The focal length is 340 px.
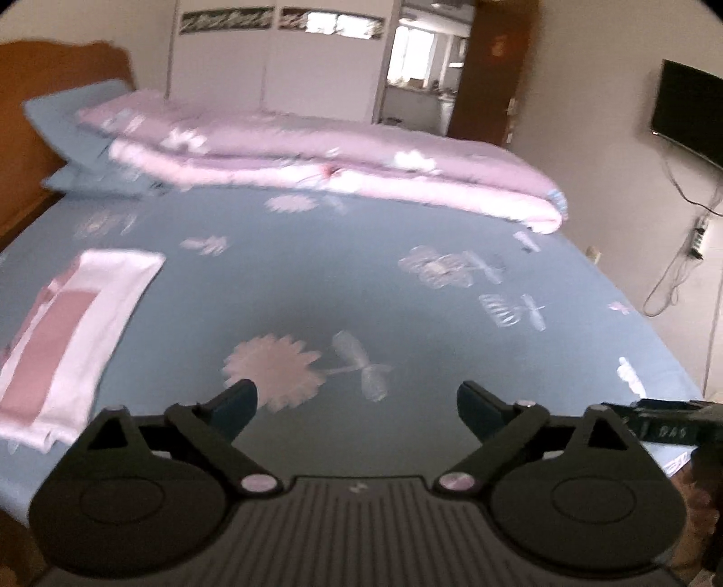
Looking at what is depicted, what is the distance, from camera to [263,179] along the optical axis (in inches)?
37.58

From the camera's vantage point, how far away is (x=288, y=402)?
1.485 ft

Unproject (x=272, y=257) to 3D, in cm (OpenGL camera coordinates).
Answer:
(-18.7, 11.0, -70.6)

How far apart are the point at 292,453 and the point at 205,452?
365 mm

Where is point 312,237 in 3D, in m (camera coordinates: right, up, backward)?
(-0.113, 0.170, -0.796)

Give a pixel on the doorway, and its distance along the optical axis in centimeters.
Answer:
[423, 77], 365.3 centimeters

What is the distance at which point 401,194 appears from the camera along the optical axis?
103.2 centimetres

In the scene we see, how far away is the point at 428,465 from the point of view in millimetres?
411

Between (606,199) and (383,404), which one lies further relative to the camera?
(606,199)

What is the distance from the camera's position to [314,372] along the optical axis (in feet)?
1.641

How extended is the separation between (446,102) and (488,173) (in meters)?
3.450

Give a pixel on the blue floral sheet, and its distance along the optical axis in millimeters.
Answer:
(362,280), 693 millimeters

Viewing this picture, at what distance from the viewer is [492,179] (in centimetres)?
104.4

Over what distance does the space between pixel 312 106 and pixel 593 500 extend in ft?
8.357

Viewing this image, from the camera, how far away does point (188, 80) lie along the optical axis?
181.1 centimetres

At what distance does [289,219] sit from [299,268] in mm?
227

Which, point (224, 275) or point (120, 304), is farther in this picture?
point (224, 275)

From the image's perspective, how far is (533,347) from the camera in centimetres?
61.9

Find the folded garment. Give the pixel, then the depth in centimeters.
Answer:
(68,334), 41.6 centimeters

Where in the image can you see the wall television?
(689, 120)

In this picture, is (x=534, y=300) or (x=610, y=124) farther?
(x=610, y=124)
